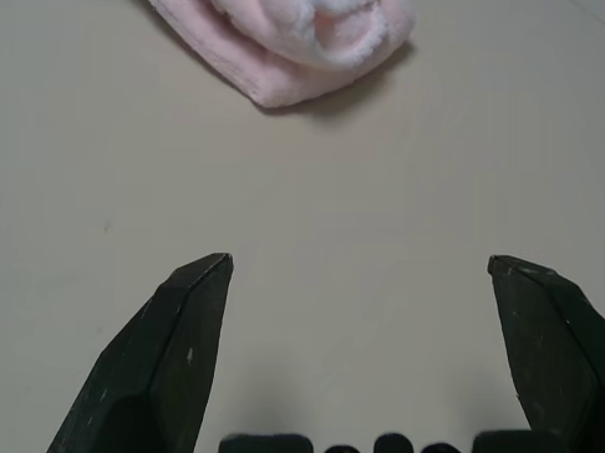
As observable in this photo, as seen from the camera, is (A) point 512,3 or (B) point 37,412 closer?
(B) point 37,412

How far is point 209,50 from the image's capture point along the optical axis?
0.25 m

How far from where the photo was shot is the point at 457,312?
199 mm

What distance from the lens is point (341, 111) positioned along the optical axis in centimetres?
25.7

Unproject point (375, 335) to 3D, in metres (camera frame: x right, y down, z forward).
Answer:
(0.027, 0.041, 0.185)

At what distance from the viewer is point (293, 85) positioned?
0.823 ft

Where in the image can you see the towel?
[275, 16]

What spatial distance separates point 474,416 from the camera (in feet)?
0.57

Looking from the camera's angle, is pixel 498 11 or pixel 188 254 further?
pixel 498 11

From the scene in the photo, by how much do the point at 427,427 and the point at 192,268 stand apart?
0.347 ft

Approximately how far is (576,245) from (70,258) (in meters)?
0.23

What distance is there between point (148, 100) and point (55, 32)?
7.0cm

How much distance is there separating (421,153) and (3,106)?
196 millimetres

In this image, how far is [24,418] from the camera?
0.476 feet

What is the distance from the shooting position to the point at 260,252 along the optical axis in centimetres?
19.6

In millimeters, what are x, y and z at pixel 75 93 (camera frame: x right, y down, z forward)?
(-106, -62, 230)

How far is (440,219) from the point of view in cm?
22.7

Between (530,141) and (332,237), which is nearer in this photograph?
(332,237)
